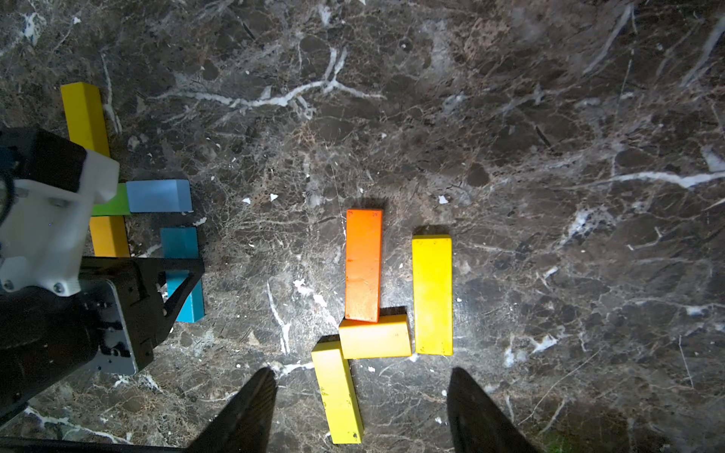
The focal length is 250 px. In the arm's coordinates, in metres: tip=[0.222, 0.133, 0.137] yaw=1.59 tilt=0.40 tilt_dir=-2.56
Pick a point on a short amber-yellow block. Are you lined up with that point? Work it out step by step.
Short amber-yellow block: pixel (374, 336)
Where the gripper would land: (393, 274)
Error right in the image ≈ -0.014 m
Error up in the image ≈ -0.048 m
Image right, in the arm's axes = (cos(yaw), sin(yaw)) = (cos(1.59), sin(1.59)) = (-0.019, 1.000)
Image up, in the arm's axes = (-sin(yaw), cos(yaw)) = (-1.000, -0.019)
Move = error right × image right + error up × image up = -0.014 × (-0.019, 1.000) + (-0.048) × (-1.000, -0.019) = (0.048, -0.013) m
Goal = tip + move = (0.222, 0.133) + (0.048, -0.013) = (0.270, 0.120) m
Distance to move = √(0.048² + (-0.013)²) = 0.050 m
Lined up (within 0.02 m)? 0.050 ≥ 0.02, so no
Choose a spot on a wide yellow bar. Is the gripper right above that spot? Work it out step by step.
Wide yellow bar: pixel (433, 293)
Where the gripper would land: (393, 274)
Error right in the image ≈ 0.032 m
Error up in the image ≈ -0.009 m
Image right, in the arm's axes = (cos(yaw), sin(yaw)) = (cos(1.59), sin(1.59)) = (-0.019, 1.000)
Image up, in the arm's axes = (-sin(yaw), cos(yaw)) = (-1.000, -0.019)
Move = error right × image right + error up × image up = 0.032 × (-0.019, 1.000) + (-0.009) × (-1.000, -0.019) = (0.008, 0.032) m
Goal = tip + move = (0.222, 0.133) + (0.008, 0.032) = (0.230, 0.165) m
Distance to move = √(0.008² + 0.032²) = 0.033 m
Lined up (within 0.02 m)? 0.033 ≥ 0.02, so no
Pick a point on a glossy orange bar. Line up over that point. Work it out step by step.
Glossy orange bar: pixel (363, 265)
Where the gripper would land: (393, 274)
Error right in the image ≈ -0.024 m
Error up in the image ≈ 0.009 m
Image right, in the arm's axes = (cos(yaw), sin(yaw)) = (cos(1.59), sin(1.59)) = (-0.019, 1.000)
Image up, in the arm's axes = (-sin(yaw), cos(yaw)) = (-1.000, -0.019)
Move = error right × image right + error up × image up = -0.024 × (-0.019, 1.000) + 0.009 × (-1.000, -0.019) = (-0.009, -0.024) m
Goal = tip + move = (0.222, 0.133) + (-0.009, -0.024) = (0.213, 0.109) m
Distance to move = √((-0.009)² + (-0.024)²) = 0.026 m
Already lined up (within 0.02 m)? 0.026 ≥ 0.02, so no
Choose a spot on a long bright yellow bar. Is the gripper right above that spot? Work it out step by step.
Long bright yellow bar: pixel (337, 391)
Where the gripper would land: (393, 274)
Error right in the image ≈ -0.049 m
Error up in the image ≈ -0.103 m
Image right, in the arm's axes = (cos(yaw), sin(yaw)) = (cos(1.59), sin(1.59)) = (-0.019, 1.000)
Image up, in the arm's axes = (-sin(yaw), cos(yaw)) = (-1.000, -0.019)
Move = error right × image right + error up × image up = -0.049 × (-0.019, 1.000) + (-0.103) × (-1.000, -0.019) = (0.104, -0.047) m
Goal = tip + move = (0.222, 0.133) + (0.104, -0.047) = (0.326, 0.086) m
Distance to move = √(0.104² + (-0.047)²) = 0.114 m
Lined up (within 0.02 m)? 0.114 ≥ 0.02, so no
